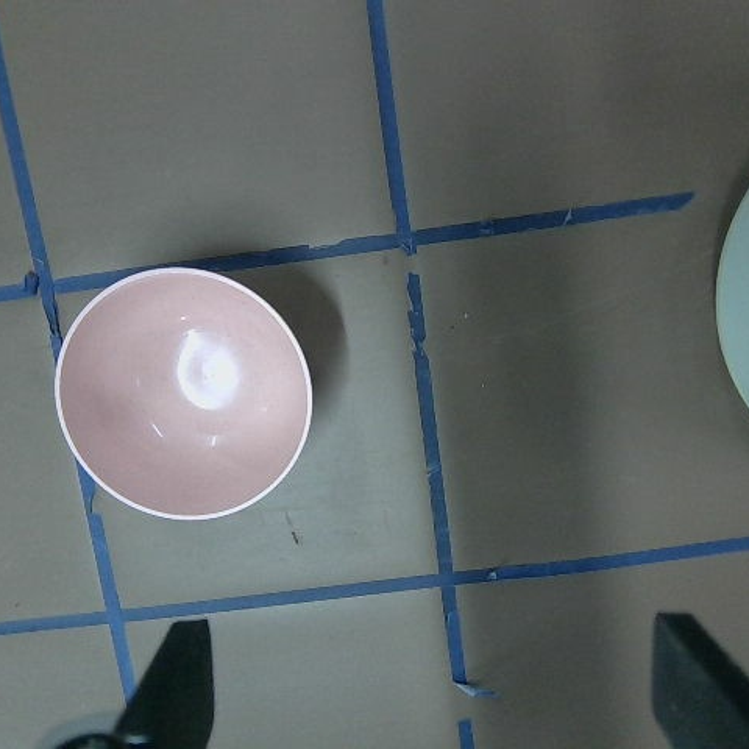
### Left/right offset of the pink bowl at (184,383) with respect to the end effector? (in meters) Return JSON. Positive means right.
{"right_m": -0.135}

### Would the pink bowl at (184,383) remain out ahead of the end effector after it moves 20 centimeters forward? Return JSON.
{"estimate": true}

